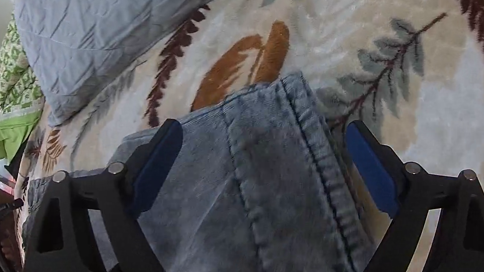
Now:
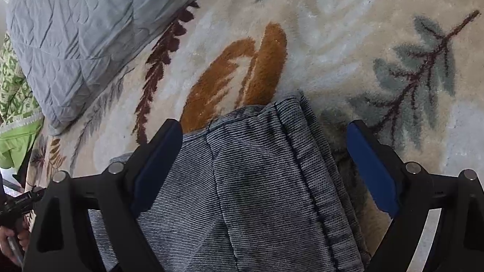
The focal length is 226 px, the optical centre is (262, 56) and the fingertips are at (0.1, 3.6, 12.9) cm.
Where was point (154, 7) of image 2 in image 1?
[171, 5]
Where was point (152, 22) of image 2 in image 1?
[167, 20]
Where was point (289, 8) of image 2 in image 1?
[292, 10]
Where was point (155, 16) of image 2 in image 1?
[170, 14]
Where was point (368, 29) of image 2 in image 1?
[354, 27]
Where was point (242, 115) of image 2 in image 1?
[254, 88]
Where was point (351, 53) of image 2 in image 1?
[340, 45]
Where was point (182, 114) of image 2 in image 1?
[196, 96]
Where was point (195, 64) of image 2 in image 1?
[209, 54]
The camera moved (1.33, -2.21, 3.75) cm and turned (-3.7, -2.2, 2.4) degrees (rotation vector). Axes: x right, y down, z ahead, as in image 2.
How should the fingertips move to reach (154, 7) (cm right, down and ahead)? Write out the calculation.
Match in image 1: (171, 5)
Lens distortion: too large to triangulate
Estimated depth: about 23.4 cm
Right of the camera: about -12.4 cm
Down from the camera: about -5.7 cm
From the fingertips = (right, down, depth) - fingertips = (-12.4, -5.7, 23.4) - (0.1, 3.6, 12.9) = (-12.5, -9.3, 10.5) cm
Between the fingers? no
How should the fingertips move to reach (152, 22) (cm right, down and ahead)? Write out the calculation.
Match in image 1: (167, 20)
Lens distortion: too large to triangulate
Estimated depth: about 24.6 cm
Right of the camera: about -13.2 cm
Down from the camera: about -4.1 cm
From the fingertips = (right, down, depth) - fingertips = (-13.2, -4.1, 24.6) - (0.1, 3.6, 12.9) = (-13.3, -7.7, 11.7) cm
Between the fingers? no
